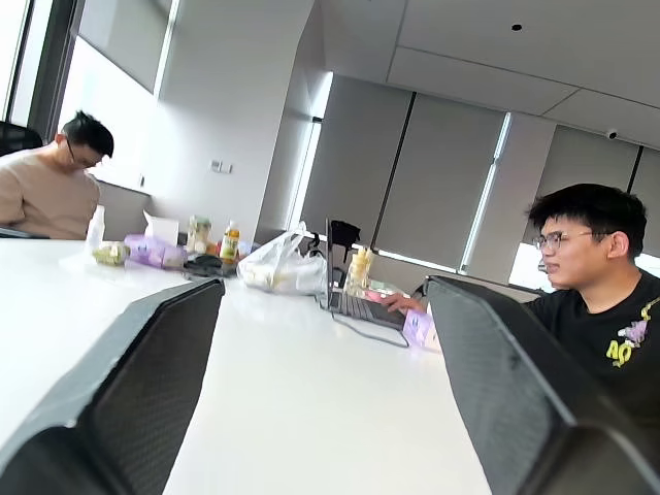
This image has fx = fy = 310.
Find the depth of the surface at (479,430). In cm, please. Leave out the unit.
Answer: 7.0
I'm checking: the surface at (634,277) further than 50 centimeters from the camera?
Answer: yes
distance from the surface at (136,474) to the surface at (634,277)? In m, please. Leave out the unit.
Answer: 0.961
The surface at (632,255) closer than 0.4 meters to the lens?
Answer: no
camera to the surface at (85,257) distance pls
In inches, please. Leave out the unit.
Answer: 28.3
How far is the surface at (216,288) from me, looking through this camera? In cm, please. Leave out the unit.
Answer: 9.8
